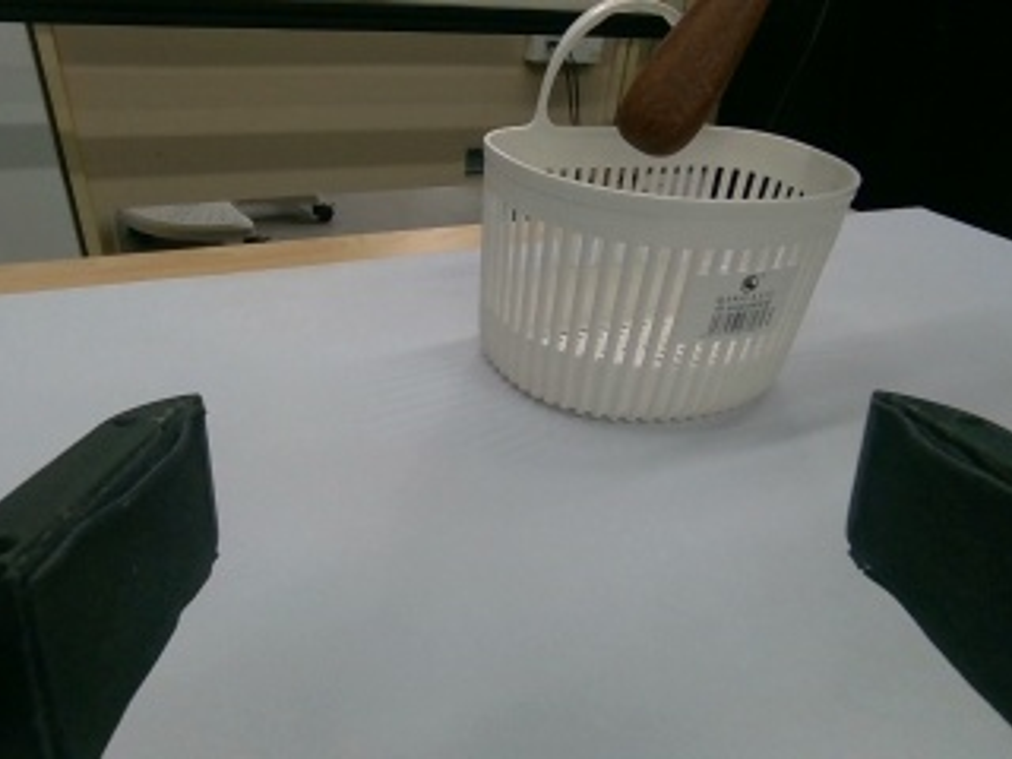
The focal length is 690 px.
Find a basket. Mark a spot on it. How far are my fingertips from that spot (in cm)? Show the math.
Where the fingertips would meet: pixel (515, 425), depth ≈ 11.4 cm
Basket: pixel (659, 254), depth ≈ 24.8 cm
Ahead = object depth - fingertip depth = 24.8 - 11.4 = 13.4 cm
Right of the fingertips ≈ 6.4 cm
Down from the fingertips ≈ -5.3 cm
Total distance = sqrt(ahead^2 + right^2 + down^2) = sqrt(13.4^2 + 6.4^2 + (-5.3)^2) = 15.8 cm
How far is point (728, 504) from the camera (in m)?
0.256
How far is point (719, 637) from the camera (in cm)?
20.4
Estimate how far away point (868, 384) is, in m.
0.338
